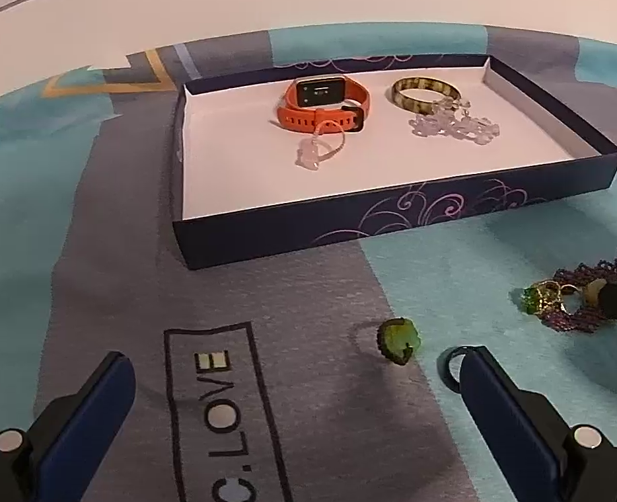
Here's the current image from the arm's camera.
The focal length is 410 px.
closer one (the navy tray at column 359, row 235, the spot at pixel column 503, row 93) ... navy tray at column 359, row 235
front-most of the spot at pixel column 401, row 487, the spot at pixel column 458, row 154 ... spot at pixel column 401, row 487
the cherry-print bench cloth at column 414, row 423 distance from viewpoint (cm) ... Cherry-print bench cloth not visible
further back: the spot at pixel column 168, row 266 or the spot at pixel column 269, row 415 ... spot at pixel column 168, row 266
